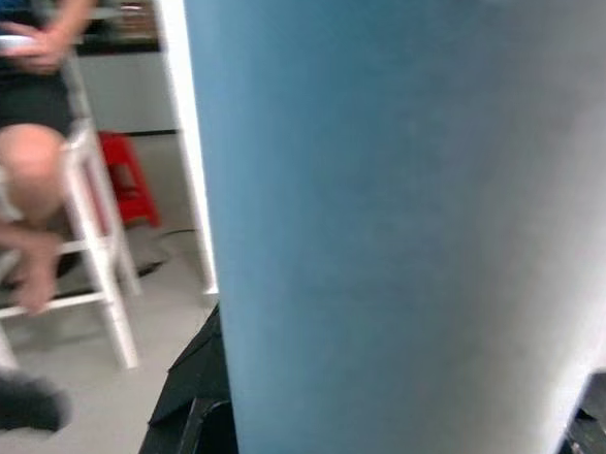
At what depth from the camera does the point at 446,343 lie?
0.051 m

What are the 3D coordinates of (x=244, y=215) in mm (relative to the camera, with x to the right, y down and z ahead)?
(-7, -1, 53)

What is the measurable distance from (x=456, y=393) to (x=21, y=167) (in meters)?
1.030

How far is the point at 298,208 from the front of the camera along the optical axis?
0.049 m

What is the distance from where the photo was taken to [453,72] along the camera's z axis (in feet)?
0.138

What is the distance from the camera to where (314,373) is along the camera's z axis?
5.5 cm

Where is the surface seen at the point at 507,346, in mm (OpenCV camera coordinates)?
(25, 15, 51)

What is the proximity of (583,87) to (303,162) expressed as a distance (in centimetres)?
3.0

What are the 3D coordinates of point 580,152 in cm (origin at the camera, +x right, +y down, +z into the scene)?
(3.0, -0.8, 4.4)

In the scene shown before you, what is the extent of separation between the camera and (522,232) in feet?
0.154

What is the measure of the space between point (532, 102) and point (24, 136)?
108.2 cm

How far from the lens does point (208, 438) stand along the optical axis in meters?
0.062

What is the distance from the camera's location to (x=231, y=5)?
0.046 metres

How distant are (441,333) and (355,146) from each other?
0.025 metres

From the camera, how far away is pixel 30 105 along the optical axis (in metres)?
0.955

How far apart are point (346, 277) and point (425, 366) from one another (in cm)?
1.6

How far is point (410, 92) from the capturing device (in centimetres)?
4.3
